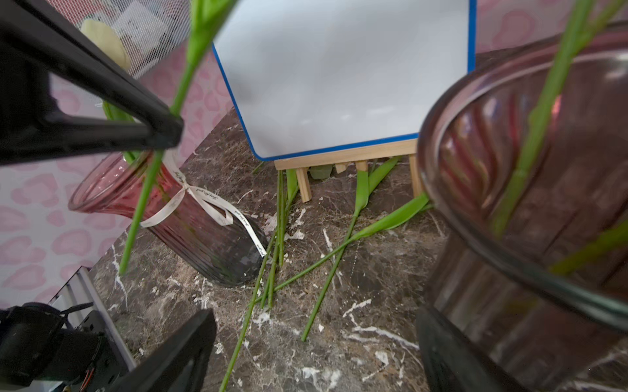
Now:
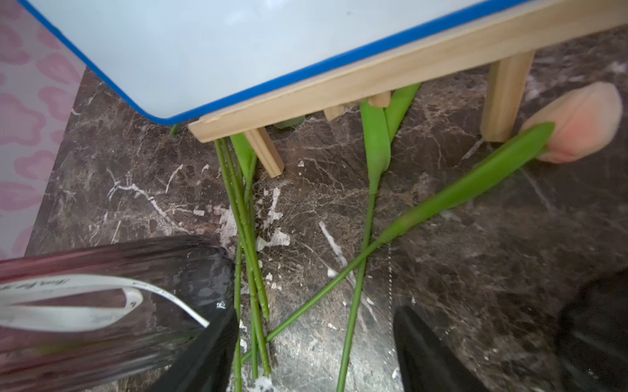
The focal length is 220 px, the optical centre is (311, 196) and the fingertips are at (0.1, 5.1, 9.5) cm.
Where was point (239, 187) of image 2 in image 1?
[284, 203]
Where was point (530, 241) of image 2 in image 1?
[429, 250]
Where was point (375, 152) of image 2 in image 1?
[359, 195]
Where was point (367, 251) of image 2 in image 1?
[343, 244]
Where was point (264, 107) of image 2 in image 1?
[311, 158]
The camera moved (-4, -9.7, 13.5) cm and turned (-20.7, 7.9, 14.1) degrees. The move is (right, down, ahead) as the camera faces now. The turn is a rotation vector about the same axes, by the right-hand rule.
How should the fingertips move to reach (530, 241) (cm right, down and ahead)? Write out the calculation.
In image 1: (429, 250)
Lens distortion: small
Corrected for the turn = (429, 250) rotated by (20.7, -7.9, -14.1) degrees = (392, 144)
Parallax in x = 392 - 530 = -138 px
Pixels from centre = 392 - 311 = 81 px
Depth = (focal length × move right - pixels from centre × move ahead) / parallax = (220 × (-4) - 81 × 13.5) / (-138) = (-880 - 1093.5) / (-138) = -1973.5 / (-138) = 14.3 cm
Right of the camera ≈ 14.3 cm
Down from the camera ≈ 2.7 cm
From the fingertips = (right, down, depth) - fingertips = (14.3, 2.7, 14.3) - (0.1, 5.1, 9.5) = (14.2, -2.4, 4.8) cm
Would closing now pinch that exact spot? no
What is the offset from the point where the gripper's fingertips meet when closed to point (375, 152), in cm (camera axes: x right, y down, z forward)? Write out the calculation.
In image 1: (359, 195)
Lens distortion: small
Corrected for the turn = (359, 195) rotated by (20.7, -7.9, -14.1) degrees = (318, 104)
Parallax in x = 318 - 375 = -57 px
Pixels from centre = 318 - 311 = 7 px
Depth = (focal length × move right - pixels from centre × move ahead) / parallax = (220 × (-4) - 7 × 13.5) / (-57) = (-880 - 94.5) / (-57) = -974.5 / (-57) = 17.1 cm
Right of the camera ≈ 4.9 cm
Down from the camera ≈ -3.2 cm
From the fingertips = (right, down, depth) - fingertips = (4.9, -3.2, 17.1) - (0.1, 5.1, 9.5) = (4.8, -8.3, 7.6) cm
Would closing now pinch that exact spot? no
